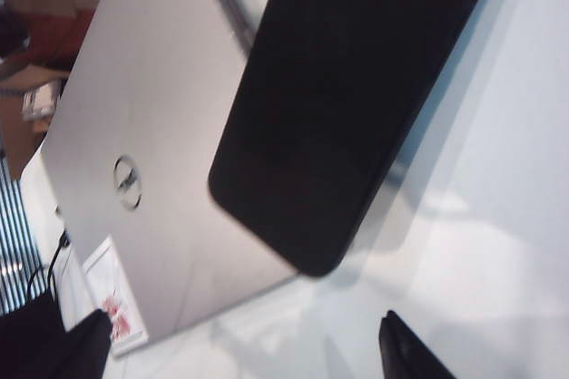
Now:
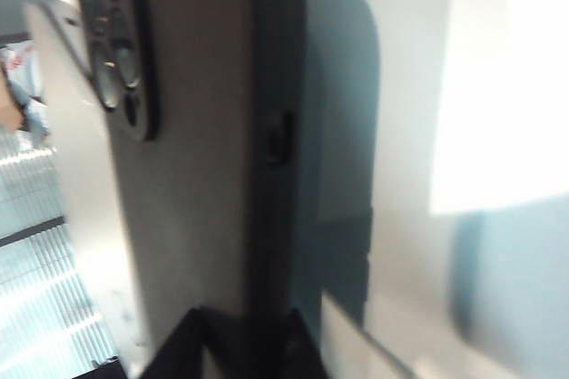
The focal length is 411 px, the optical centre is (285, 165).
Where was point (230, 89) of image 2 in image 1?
out of view
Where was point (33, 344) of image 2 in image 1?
out of view
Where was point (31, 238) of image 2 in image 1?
out of view
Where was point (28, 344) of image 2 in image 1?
out of view
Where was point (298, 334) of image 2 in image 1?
on the gripper
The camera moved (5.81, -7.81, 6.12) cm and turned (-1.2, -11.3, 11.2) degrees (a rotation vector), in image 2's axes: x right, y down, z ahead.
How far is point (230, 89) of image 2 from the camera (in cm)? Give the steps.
In image 1: out of view, so can't triangulate
Depth ≈ 6.1 cm
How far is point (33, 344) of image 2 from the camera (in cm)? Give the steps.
In image 1: out of view, so can't triangulate
Depth ≈ 195.2 cm
